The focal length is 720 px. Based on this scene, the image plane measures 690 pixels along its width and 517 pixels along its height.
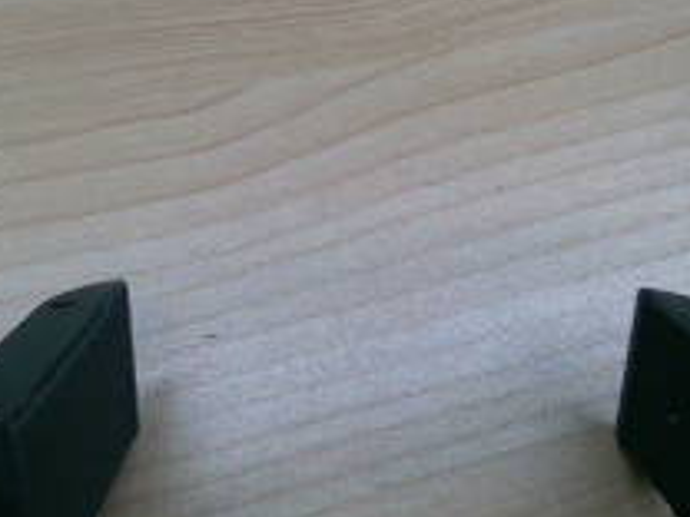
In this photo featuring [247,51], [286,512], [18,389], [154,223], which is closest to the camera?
[18,389]

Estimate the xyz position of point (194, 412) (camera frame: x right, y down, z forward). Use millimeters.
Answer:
(-22, 23, 103)

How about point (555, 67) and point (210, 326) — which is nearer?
point (210, 326)

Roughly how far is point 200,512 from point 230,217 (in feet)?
0.160

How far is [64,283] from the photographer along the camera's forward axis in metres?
0.113

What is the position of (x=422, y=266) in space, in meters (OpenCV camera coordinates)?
(0.013, 0.001, 0.118)

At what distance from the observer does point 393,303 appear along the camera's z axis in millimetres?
114

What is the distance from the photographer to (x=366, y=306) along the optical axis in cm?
11.4

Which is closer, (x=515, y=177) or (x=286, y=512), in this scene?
(x=286, y=512)

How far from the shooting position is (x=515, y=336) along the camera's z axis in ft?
0.368

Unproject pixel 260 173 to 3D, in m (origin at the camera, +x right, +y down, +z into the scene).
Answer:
(-0.015, -0.015, 0.126)

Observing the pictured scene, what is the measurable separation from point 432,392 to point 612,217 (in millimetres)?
46

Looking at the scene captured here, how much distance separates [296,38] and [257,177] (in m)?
0.036

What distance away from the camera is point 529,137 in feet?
0.440

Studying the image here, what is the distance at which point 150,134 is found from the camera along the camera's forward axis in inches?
5.11

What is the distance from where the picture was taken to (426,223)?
0.403 feet

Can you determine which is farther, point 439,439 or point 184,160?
point 184,160

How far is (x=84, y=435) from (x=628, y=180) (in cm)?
10.1

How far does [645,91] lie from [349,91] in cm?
5.7

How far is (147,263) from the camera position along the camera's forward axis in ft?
0.379

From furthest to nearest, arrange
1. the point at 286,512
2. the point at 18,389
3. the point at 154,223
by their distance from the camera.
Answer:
the point at 154,223
the point at 286,512
the point at 18,389

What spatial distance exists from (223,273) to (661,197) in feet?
0.252

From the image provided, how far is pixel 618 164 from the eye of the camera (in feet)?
0.433
